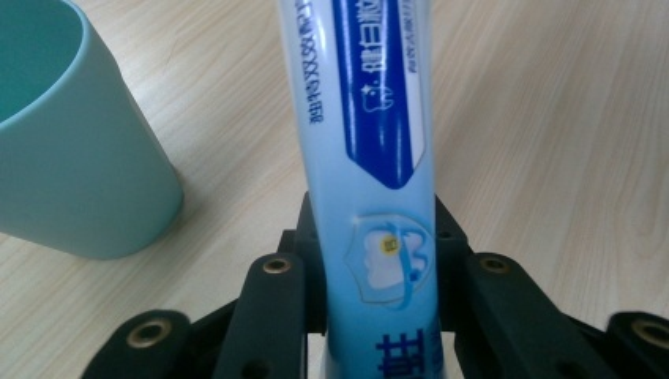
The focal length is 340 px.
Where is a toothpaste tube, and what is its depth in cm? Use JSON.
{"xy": [355, 41], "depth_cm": 5.8}
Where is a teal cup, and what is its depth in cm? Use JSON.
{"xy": [92, 195], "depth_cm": 13.7}
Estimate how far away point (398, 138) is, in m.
0.06
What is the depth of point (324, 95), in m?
0.06
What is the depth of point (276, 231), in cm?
19.1
